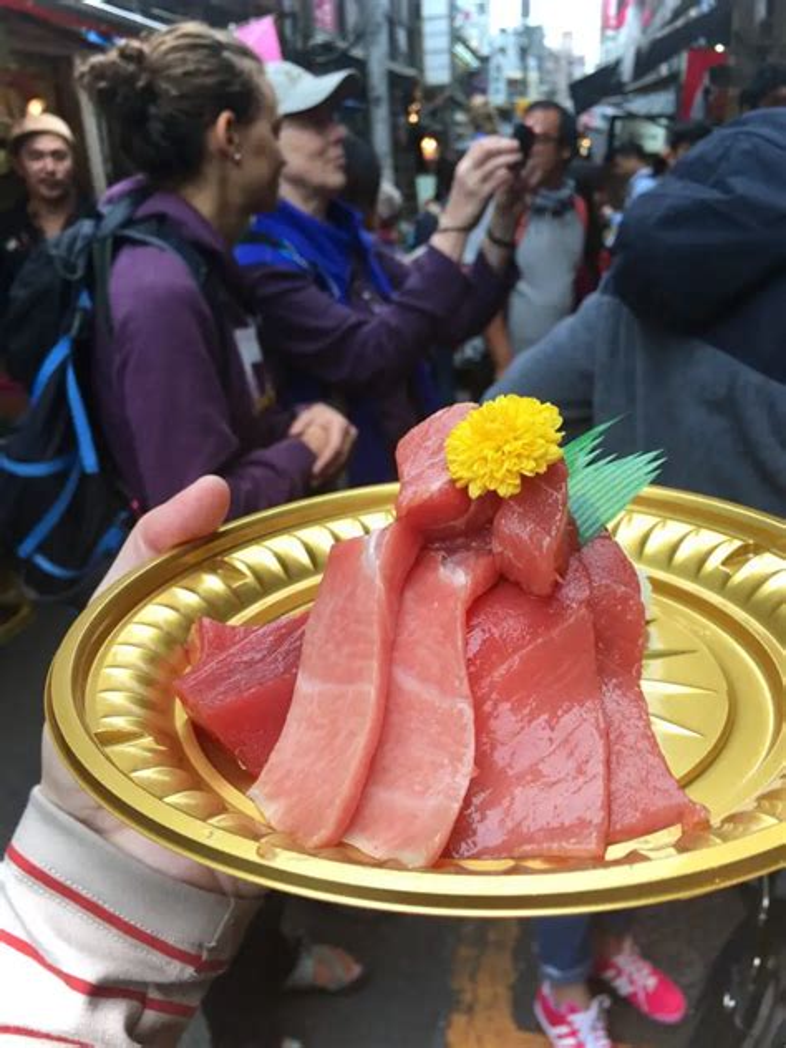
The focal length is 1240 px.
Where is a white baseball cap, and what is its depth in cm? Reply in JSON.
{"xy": [307, 87], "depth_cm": 317.4}
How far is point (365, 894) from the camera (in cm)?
122.4
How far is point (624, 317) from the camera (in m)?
2.275
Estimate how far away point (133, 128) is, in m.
2.530
